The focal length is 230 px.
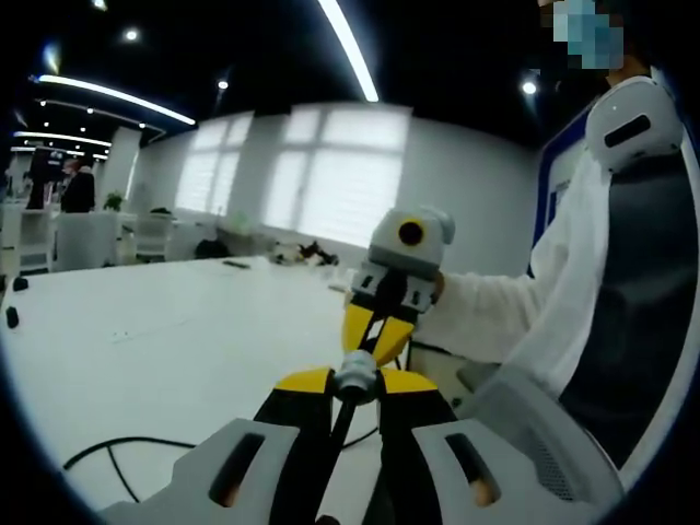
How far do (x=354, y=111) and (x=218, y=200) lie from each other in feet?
7.358

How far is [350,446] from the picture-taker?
28.5 cm

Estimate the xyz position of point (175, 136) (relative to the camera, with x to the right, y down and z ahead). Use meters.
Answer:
(-3.547, -2.566, 3.055)

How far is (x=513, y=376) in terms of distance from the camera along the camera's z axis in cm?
18.4

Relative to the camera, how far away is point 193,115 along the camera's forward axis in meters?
2.740

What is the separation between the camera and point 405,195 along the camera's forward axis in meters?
2.324

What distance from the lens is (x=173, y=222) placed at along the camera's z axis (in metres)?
2.335

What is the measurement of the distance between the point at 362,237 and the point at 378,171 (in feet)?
2.492

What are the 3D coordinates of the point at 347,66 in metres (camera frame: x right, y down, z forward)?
(-0.071, -2.317, 1.967)

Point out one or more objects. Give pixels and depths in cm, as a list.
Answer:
- gland (356, 376): 9.7 cm

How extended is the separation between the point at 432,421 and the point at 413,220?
0.189 m

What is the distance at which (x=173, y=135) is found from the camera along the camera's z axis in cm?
305.3

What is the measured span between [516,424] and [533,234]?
2616 millimetres

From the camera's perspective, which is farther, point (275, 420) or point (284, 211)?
point (284, 211)

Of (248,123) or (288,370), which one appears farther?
(248,123)

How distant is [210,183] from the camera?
2880mm

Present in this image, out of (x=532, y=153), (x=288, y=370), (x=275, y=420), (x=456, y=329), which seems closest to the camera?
(x=275, y=420)

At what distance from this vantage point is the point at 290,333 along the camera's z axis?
0.643 meters
